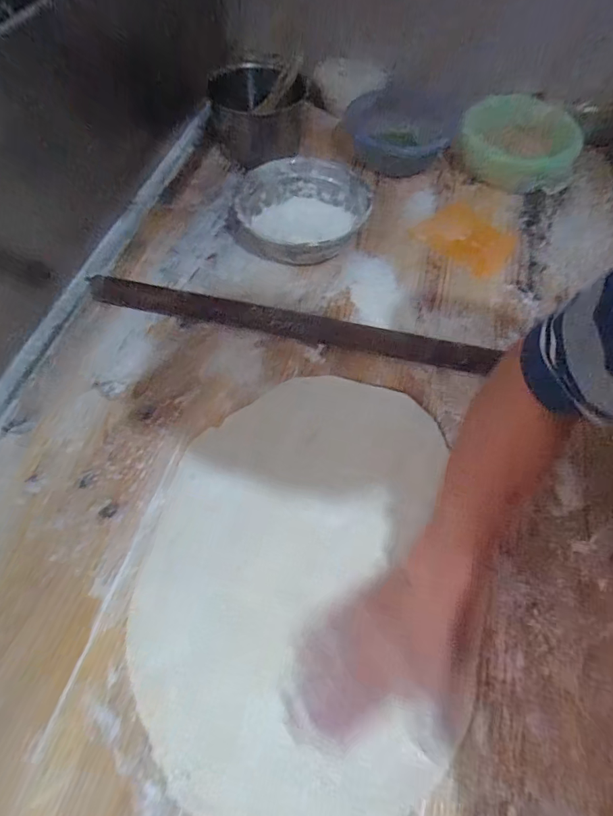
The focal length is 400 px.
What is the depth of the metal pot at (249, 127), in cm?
72.8
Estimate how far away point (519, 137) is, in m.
0.674
